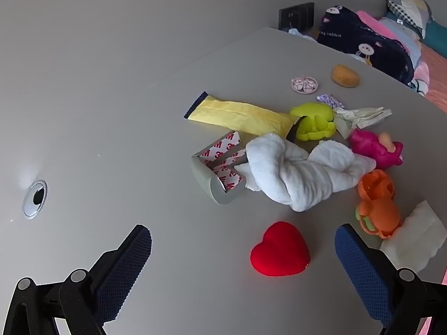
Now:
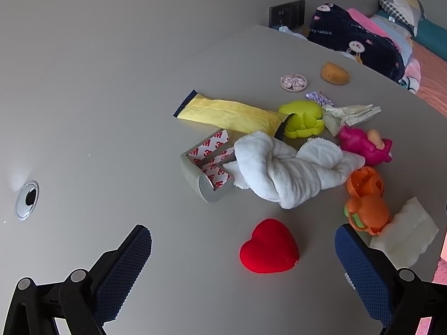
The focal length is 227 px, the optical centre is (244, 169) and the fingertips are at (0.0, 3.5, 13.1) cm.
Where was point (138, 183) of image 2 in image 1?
[147, 184]
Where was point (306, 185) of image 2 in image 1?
[318, 187]
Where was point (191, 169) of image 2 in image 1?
[202, 171]
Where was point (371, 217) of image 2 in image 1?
[382, 220]
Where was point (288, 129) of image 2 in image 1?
[299, 131]
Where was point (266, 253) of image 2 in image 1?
[277, 256]
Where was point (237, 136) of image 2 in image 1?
[249, 137]
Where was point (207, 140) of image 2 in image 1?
[218, 142]
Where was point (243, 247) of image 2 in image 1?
[254, 250]
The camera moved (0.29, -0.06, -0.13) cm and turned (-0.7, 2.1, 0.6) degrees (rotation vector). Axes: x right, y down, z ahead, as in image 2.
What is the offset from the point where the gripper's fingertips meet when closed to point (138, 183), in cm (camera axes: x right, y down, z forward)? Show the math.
Same point in image 1: (147, 184)
Lens distortion: small
With the camera's turn undone = (147, 184) rotated by (0.7, -2.1, -0.6) degrees = (137, 183)
Parallax in x = 137 - 138 = -1 px, too small to triangulate
Depth by eye ≈ 23.1 cm
Right of the camera ≈ -11.7 cm
Down from the camera ≈ 1.5 cm
From the fingertips = (right, down, depth) - fingertips = (-11.7, 1.5, 23.1) - (0.0, 3.5, 13.1) = (-11.7, -2.0, 10.0) cm
Between the fingers? no
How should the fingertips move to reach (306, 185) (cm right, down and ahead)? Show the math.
Same point in image 1: (318, 187)
Lens distortion: small
With the camera's turn undone = (318, 187) rotated by (0.7, -2.1, -0.6) degrees = (309, 183)
Parallax in x = 309 - 306 = 3 px, too small to triangulate
Depth by eye ≈ 18.6 cm
Right of the camera = (x - centre x) · depth / focal length = (306 - 244) · 18.6 / 227 = 5.1 cm
Down from the camera = (y - centre y) · depth / focal length = (185 - 169) · 18.6 / 227 = 1.3 cm
From the fingertips = (right, down, depth) - fingertips = (5.1, 1.3, 18.6) - (0.0, 3.5, 13.1) = (5.1, -2.2, 5.5) cm
Between the fingers? no
